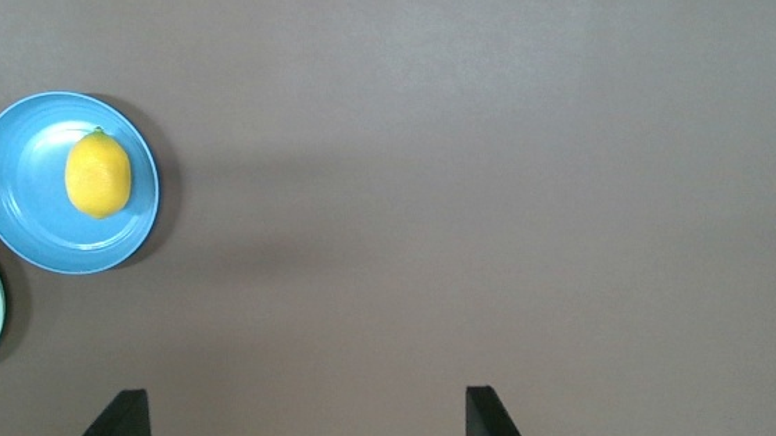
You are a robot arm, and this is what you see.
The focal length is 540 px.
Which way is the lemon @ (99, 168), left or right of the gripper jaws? The answer is left.
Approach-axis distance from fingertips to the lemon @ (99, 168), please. It's 15.0 in.
